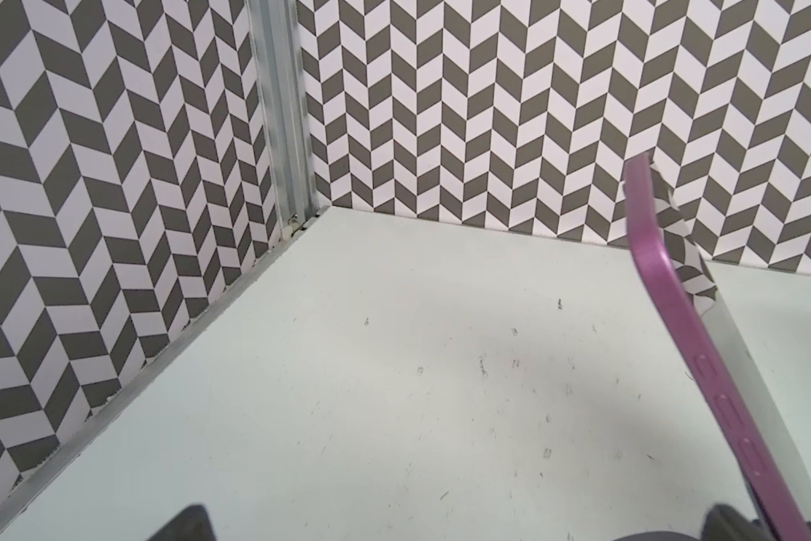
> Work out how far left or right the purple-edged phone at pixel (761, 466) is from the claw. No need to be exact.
Right 8 centimeters.
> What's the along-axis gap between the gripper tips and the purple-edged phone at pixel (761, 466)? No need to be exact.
Roughly 2 centimeters.
